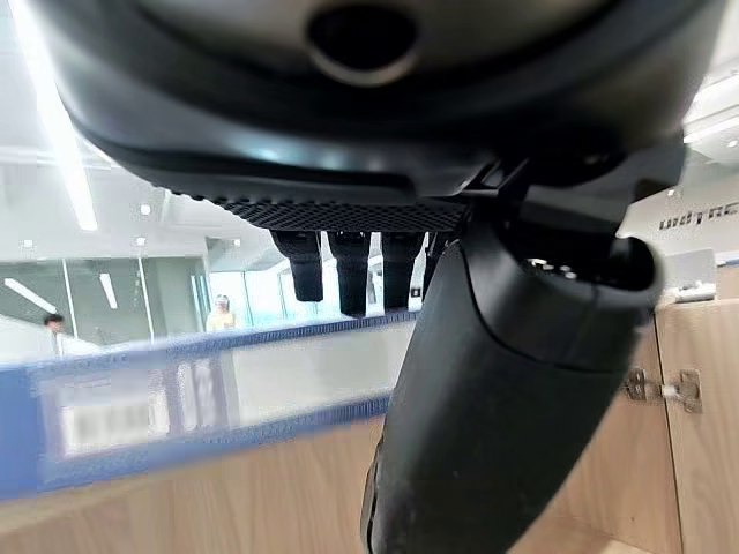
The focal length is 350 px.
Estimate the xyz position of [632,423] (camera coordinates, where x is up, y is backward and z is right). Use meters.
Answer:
(-0.191, -0.502, 0.357)

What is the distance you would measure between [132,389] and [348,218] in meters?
0.114

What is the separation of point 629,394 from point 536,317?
57.9cm

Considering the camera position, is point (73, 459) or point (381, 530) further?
point (73, 459)

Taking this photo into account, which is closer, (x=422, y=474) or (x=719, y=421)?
(x=422, y=474)

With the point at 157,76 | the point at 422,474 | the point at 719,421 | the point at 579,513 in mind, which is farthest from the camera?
the point at 579,513

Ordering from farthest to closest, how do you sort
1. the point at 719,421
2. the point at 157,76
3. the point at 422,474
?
the point at 719,421 → the point at 422,474 → the point at 157,76

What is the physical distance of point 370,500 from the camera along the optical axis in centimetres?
8.3

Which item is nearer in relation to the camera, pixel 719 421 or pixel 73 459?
pixel 73 459

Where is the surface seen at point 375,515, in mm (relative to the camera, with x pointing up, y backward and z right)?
(-52, -80, -2)

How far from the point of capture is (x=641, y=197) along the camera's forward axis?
5.2cm

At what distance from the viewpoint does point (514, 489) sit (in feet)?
0.197

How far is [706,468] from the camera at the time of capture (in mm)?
444

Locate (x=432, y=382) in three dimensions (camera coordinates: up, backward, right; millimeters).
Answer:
(-16, -60, 8)

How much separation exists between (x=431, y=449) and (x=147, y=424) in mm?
123

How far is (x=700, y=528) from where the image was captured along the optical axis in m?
0.454

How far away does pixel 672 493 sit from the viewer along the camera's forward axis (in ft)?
1.558

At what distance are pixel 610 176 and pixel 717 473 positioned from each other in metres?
0.603

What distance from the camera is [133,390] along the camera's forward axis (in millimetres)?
134

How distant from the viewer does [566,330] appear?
49 millimetres

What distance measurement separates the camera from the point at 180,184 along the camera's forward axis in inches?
2.23

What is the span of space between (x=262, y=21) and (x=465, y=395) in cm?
5.6
